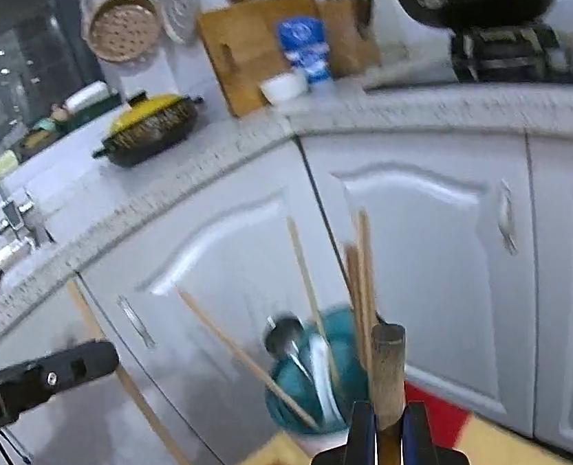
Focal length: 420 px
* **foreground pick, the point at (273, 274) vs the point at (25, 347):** The point at (25, 347)
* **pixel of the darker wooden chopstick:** (386, 370)
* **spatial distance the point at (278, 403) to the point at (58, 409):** 46.6 cm
